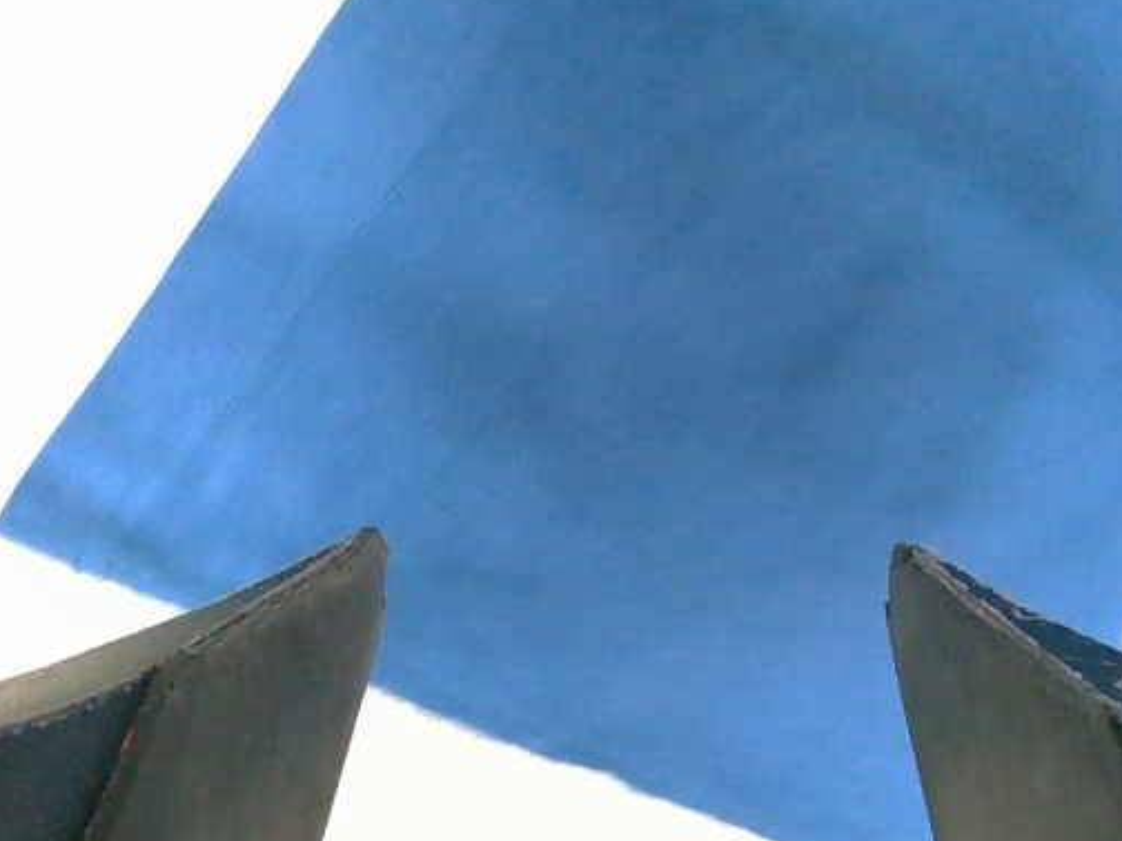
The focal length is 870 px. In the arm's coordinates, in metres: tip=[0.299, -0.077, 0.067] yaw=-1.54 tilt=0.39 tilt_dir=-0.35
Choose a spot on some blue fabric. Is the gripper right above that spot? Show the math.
Blue fabric: pixel (668, 265)
Where the gripper would land: (607, 407)
Error right in the picture ≈ 0.014 m
Error up in the picture ≈ 0.034 m
Picture right, in the arm's axes = (cos(yaw), sin(yaw)) = (cos(-1.54), sin(-1.54)) = (0.031, -1.000)
Picture up, in the arm's axes = (-sin(yaw), cos(yaw)) = (1.000, 0.031)
Move = error right * picture right + error up * picture up = 0.014 * (0.031, -1.000) + 0.034 * (1.000, 0.031) = (0.034, -0.013) m
New position = tip + move = (0.299, -0.077) + (0.034, -0.013) = (0.333, -0.090) m
Length of the move = sqrt(0.034^2 + (-0.013)^2) = 0.036 m
Lined up (within 0.02 m)? 0.036 >= 0.02, so no
